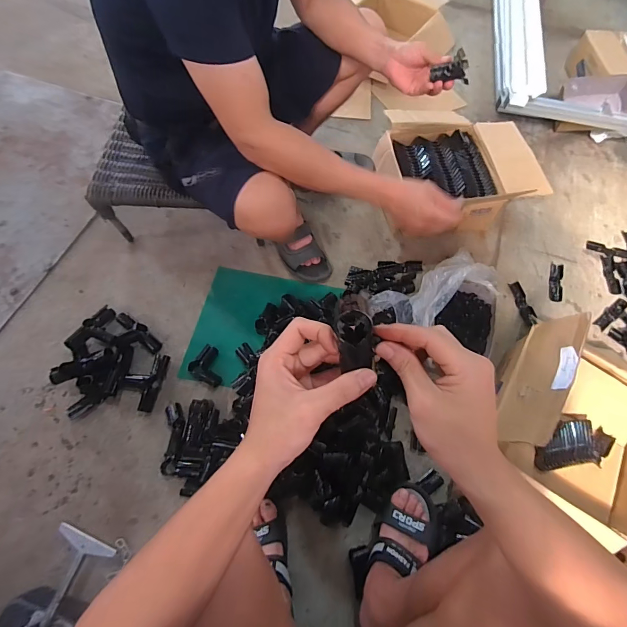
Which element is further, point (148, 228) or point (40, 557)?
point (148, 228)

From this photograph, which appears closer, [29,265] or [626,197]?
[29,265]

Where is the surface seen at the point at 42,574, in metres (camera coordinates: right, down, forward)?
(-0.507, 0.486, 0.735)

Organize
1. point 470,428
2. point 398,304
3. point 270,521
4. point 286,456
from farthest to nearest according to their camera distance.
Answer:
point 398,304 → point 270,521 → point 286,456 → point 470,428

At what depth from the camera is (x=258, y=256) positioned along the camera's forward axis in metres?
1.038

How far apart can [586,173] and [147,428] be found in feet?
5.135

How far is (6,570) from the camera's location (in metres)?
0.735

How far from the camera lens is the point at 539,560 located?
0.286m

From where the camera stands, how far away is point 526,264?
1.046 m

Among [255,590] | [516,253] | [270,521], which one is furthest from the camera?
[516,253]

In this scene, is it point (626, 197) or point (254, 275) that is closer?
point (254, 275)

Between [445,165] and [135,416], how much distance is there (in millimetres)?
1059

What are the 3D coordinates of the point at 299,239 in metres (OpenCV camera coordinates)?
(-0.037, -0.208, 0.999)

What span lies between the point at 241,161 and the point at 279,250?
394mm

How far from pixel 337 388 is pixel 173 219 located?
3.112ft

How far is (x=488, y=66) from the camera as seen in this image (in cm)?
140.4

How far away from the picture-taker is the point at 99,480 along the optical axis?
79.5cm

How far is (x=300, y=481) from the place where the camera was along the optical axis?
761 mm

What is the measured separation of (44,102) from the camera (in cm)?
125.5

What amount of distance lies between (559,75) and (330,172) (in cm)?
149.7

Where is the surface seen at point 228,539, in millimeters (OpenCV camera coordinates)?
(-71, 191, 325)

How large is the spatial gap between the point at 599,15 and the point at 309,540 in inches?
90.03

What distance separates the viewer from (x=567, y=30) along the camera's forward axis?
1.375 metres
